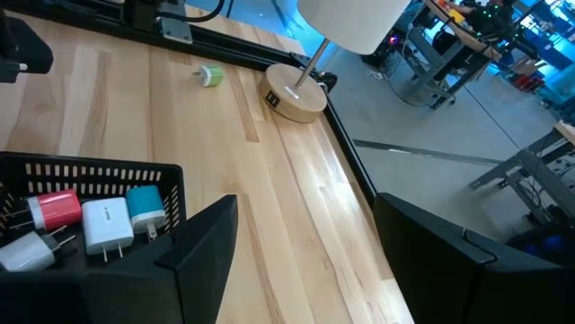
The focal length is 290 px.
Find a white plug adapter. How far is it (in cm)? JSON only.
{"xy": [109, 232], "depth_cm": 27.0}
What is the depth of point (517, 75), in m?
4.50
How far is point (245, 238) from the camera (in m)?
0.37
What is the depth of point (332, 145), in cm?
57.9
